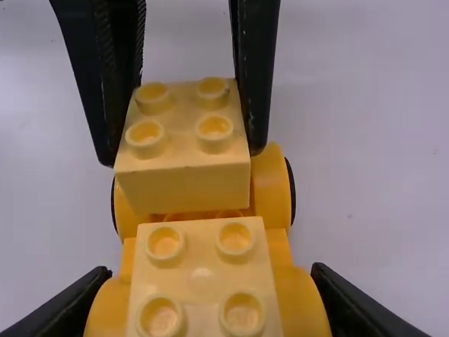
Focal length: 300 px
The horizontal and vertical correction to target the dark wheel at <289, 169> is three centimetres right and three centimetres up.
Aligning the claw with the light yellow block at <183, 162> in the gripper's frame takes one centimetre left and four centimetres up.
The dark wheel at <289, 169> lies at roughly eleven centimetres from the camera.
